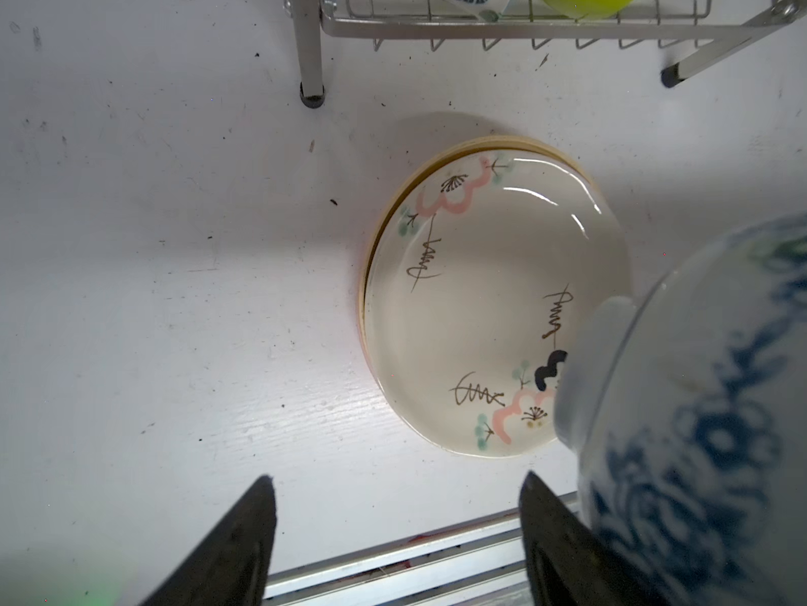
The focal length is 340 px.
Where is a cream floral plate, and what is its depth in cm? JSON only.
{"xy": [497, 260], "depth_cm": 24.7}
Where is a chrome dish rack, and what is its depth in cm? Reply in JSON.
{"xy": [430, 19], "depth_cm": 16.4}
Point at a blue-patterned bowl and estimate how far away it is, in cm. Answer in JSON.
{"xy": [740, 523], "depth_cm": 4.8}
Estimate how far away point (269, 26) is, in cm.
22.3
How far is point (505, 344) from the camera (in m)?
0.25
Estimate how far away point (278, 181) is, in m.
0.23
